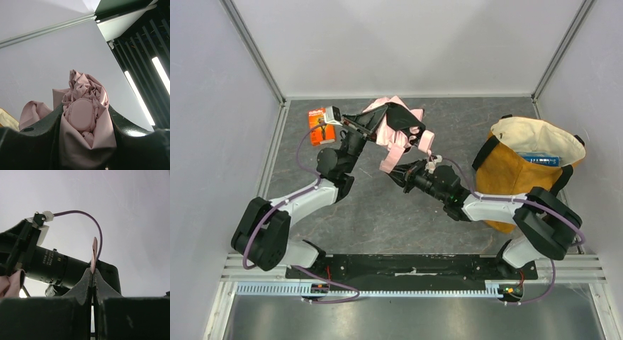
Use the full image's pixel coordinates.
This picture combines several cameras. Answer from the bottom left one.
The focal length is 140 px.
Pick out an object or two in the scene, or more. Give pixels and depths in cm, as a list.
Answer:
- thin pink strap [95, 249]: 16.0 cm

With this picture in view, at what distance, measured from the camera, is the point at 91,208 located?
0.65 m

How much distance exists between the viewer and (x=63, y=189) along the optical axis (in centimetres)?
66.1

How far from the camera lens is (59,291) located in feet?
0.89

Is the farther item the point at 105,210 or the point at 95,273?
the point at 105,210

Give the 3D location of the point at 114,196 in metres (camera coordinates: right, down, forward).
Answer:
(0.131, -0.260, 0.604)

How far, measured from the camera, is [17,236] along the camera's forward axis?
0.704ft

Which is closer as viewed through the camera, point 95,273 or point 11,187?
point 95,273

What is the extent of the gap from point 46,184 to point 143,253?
56.6 cm

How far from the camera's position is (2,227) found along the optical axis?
0.82m

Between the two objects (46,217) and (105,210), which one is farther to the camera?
(105,210)

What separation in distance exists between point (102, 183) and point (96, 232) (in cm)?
21.9

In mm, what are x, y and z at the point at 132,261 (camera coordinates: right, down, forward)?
(235, 34, 669)

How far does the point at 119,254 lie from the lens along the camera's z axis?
676mm

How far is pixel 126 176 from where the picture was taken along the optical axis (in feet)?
1.86

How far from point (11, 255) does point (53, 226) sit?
57.1cm

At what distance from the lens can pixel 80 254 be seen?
0.73 m
